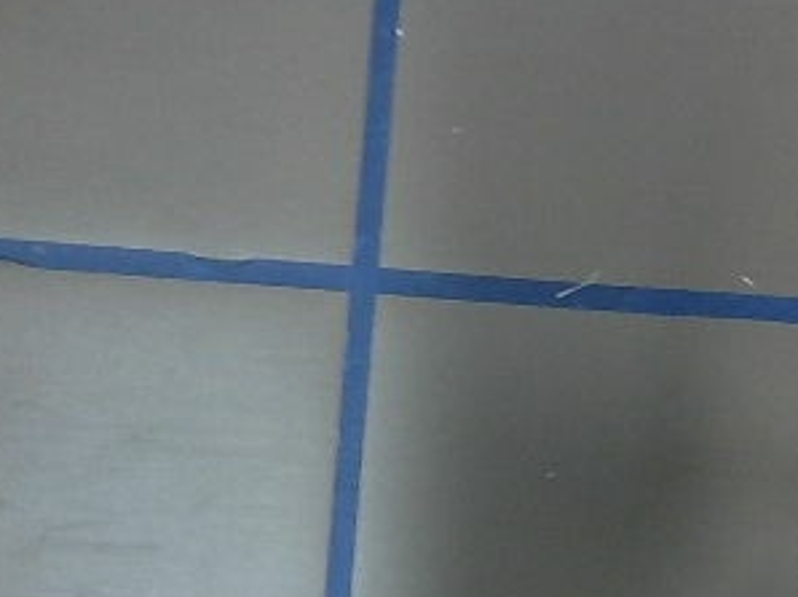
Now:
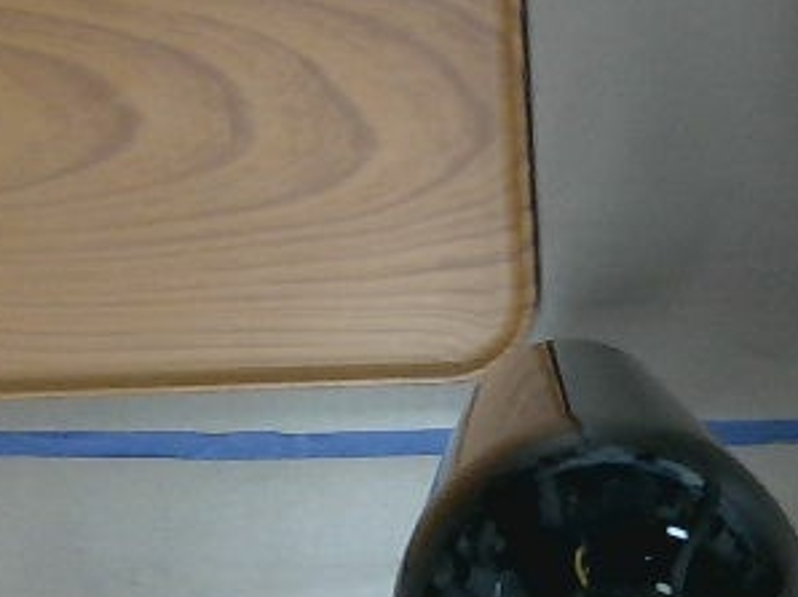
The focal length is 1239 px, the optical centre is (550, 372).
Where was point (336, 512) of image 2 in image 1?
out of view
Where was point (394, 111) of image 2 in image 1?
out of view
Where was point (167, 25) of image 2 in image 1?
out of view
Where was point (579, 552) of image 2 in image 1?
out of view
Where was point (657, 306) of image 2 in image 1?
out of view
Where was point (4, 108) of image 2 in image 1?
out of view
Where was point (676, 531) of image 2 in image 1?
out of view
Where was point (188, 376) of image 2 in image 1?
out of view
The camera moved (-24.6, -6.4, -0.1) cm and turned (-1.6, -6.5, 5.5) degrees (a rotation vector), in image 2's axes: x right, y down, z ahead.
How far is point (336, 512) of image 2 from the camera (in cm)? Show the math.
In image 1: out of view, so can't triangulate
Estimated depth ~ 47.9 cm
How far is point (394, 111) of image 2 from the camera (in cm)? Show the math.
In image 1: out of view, so can't triangulate
Estimated depth ~ 46.5 cm
